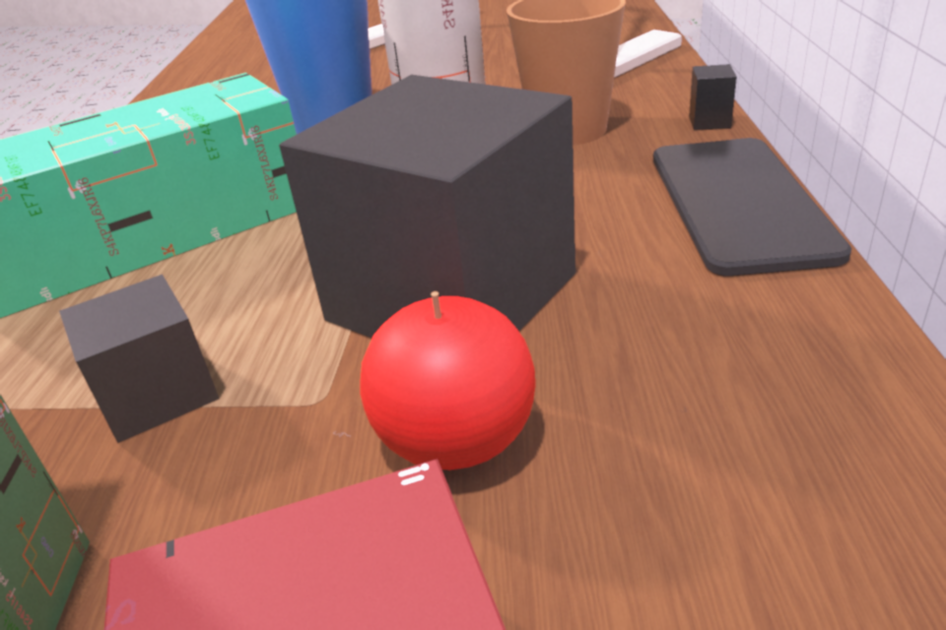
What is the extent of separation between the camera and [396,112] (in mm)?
349

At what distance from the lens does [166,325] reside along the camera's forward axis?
317mm

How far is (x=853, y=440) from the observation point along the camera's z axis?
29.1 centimetres

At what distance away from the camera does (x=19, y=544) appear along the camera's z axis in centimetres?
24.2

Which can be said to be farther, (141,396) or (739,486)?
(141,396)

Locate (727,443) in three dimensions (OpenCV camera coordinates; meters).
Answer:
(0.098, 0.050, 0.296)

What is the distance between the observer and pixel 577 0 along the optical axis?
538mm

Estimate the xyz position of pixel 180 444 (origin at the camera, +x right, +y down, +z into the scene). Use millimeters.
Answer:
(-124, 55, 325)

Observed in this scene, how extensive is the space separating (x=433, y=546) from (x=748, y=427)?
16.1 centimetres

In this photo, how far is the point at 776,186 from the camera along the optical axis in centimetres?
44.2

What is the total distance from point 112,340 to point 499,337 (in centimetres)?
16.1

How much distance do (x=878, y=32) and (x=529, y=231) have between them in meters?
0.588

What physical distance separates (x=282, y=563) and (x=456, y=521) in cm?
4.5

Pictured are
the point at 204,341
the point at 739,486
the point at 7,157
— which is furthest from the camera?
the point at 7,157

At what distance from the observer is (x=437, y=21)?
1.631 ft

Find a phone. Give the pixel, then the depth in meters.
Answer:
(747, 209), 0.424 meters

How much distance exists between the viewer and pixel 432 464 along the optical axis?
217 millimetres

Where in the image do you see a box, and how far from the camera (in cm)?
(437,200), 29.5 cm

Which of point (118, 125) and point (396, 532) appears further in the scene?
point (118, 125)
